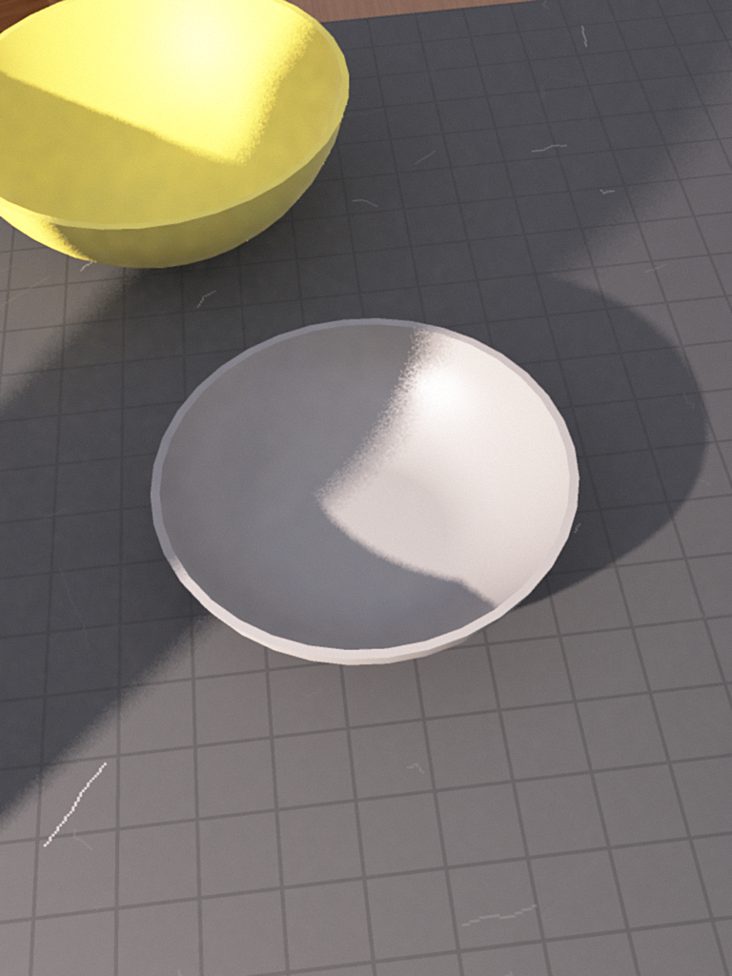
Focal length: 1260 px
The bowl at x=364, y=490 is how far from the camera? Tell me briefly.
About 45.3 centimetres from the camera.

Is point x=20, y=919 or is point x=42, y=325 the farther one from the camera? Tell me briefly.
Point x=42, y=325 is further away.

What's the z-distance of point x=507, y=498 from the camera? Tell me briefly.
Its depth is about 43.9 centimetres.

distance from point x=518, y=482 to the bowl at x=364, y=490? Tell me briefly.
Best guess: 5.6 centimetres.

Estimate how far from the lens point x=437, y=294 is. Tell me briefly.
Roughly 51.7 centimetres.

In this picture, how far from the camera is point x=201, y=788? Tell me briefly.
It's about 39.1 centimetres away.

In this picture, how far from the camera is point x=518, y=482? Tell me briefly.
About 43.8 centimetres.

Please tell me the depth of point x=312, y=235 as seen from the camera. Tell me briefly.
Maybe 54.2 centimetres.

